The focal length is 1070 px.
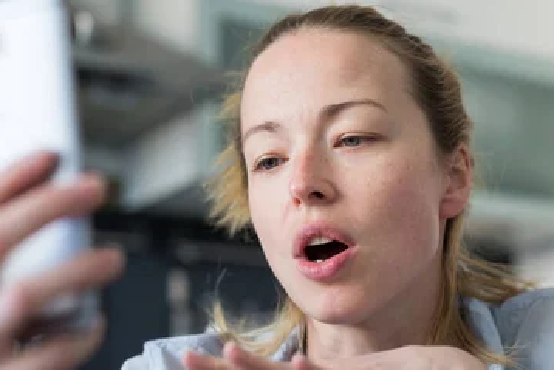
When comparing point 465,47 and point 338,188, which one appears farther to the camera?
point 465,47

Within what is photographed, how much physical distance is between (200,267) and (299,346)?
5.30ft

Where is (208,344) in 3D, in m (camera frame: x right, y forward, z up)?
(-0.07, 1.12, -0.17)

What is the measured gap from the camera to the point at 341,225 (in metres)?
1.01

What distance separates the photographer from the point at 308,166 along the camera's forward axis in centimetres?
102

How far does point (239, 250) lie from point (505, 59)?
89 cm

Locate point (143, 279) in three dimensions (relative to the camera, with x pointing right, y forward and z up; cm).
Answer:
(-34, 270, -24)

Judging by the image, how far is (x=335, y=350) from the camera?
1105 millimetres

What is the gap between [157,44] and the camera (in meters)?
2.25

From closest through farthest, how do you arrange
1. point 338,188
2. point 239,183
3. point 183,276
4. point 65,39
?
point 65,39, point 338,188, point 239,183, point 183,276

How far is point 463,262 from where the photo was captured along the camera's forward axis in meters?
1.30

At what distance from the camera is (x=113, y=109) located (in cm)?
256

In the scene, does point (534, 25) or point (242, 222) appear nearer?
point (242, 222)

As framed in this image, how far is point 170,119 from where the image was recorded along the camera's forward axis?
2.59 metres

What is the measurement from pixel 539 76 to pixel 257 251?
0.93 metres

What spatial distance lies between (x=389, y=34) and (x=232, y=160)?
0.82 feet

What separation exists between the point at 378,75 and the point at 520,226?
1.92 m

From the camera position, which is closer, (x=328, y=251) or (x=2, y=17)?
(x=2, y=17)

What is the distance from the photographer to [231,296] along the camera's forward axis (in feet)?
9.18

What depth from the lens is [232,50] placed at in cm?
253

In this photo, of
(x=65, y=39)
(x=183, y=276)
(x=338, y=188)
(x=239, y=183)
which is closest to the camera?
(x=65, y=39)

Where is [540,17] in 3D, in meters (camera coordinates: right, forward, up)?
(0.74, 3.05, 0.47)

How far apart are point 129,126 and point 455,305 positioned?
1.60 metres
